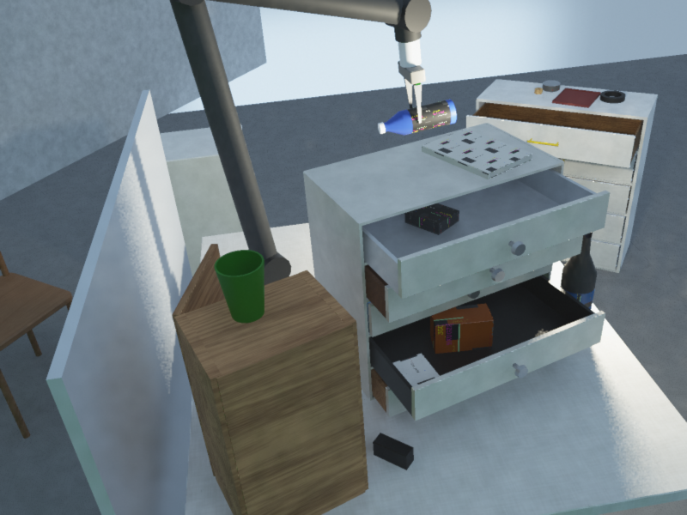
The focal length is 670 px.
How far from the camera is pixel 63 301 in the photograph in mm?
2750

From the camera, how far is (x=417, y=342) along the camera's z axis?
1.502 meters

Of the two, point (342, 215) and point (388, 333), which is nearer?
point (342, 215)

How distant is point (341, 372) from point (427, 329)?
1.548ft

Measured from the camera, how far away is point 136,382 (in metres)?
1.294

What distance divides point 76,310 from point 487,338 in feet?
2.759

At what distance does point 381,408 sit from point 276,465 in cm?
39.5

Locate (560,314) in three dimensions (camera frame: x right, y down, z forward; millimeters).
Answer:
(499, 131, 1547)

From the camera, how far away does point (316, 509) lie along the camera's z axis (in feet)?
4.069

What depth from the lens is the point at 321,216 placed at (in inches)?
56.39

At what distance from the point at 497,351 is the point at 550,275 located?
244 millimetres

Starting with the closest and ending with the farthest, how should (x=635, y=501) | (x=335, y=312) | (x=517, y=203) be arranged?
(x=335, y=312), (x=635, y=501), (x=517, y=203)

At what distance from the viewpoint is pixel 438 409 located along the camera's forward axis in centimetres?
132.1

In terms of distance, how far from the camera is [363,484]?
1.277 m

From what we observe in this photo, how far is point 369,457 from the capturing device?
4.464 ft

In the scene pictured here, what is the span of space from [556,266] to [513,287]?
0.300 m

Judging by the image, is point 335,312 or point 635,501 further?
point 635,501

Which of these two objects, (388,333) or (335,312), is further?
(388,333)

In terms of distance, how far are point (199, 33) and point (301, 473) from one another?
2.980ft

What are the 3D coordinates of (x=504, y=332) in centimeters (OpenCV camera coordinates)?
(36.1, 16.9, 150.9)

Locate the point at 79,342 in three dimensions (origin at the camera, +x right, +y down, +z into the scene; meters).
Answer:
(-0.386, 0.124, 0.983)

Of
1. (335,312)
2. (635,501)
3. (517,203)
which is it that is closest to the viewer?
(335,312)

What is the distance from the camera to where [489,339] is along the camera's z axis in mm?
1453
